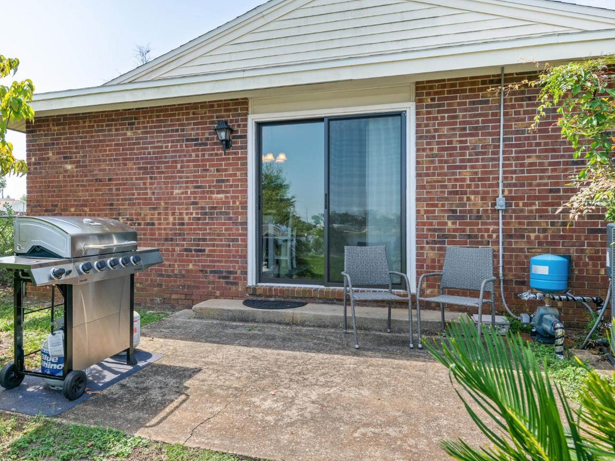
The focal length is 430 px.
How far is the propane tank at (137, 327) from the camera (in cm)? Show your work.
Endpoints: (136, 311), (136, 347)
Physical span ≈ 30.4 cm
Span in pixels = 347 − 311 = 36 px
Distance = focal length × physical span ÷ span in pixels = 430 × 30.4 ÷ 36 = 363.1 cm
